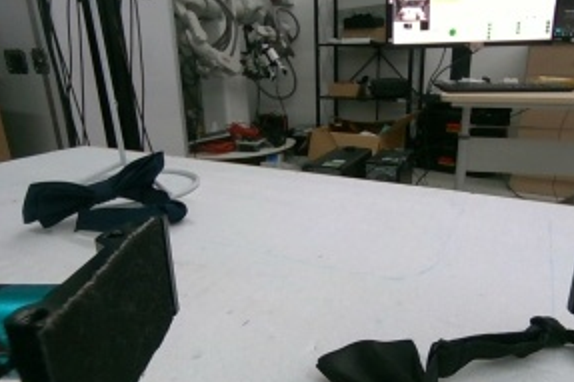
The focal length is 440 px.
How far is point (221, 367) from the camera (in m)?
0.20
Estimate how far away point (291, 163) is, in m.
3.08
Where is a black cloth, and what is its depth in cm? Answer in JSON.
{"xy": [57, 201], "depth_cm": 35.0}
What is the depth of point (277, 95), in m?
3.50
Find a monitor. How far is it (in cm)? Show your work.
Position in the image: (451, 11)
Endpoints: (391, 10), (553, 10)
Size in the image = 553 - 391 = 162 px
True size ~ 57.5 cm
Depth = focal length * true size / size in the image = 440 * 57.5 / 162 = 156.2 cm
